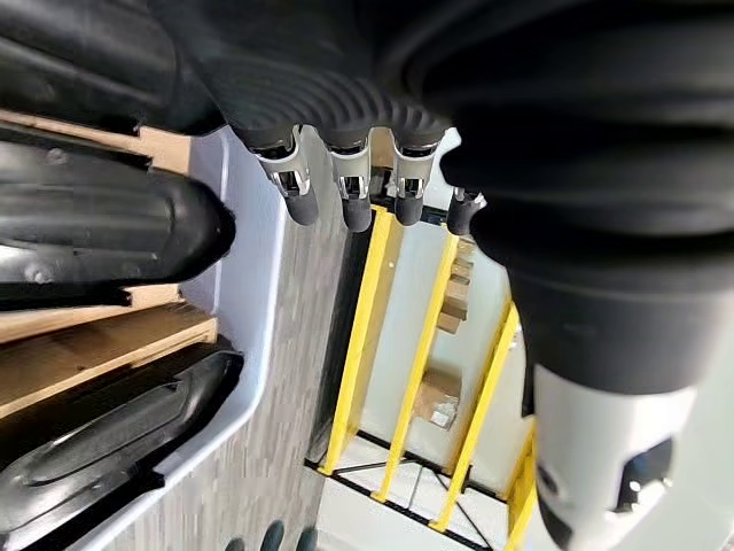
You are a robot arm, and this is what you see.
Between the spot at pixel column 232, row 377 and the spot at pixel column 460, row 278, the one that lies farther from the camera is the spot at pixel column 460, row 278.
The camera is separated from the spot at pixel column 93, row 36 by 25 cm.
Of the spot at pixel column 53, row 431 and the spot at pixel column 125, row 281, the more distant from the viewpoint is the spot at pixel column 125, row 281.
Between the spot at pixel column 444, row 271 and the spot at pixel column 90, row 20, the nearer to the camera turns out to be the spot at pixel column 90, row 20.
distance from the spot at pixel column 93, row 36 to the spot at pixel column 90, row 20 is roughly 1 cm
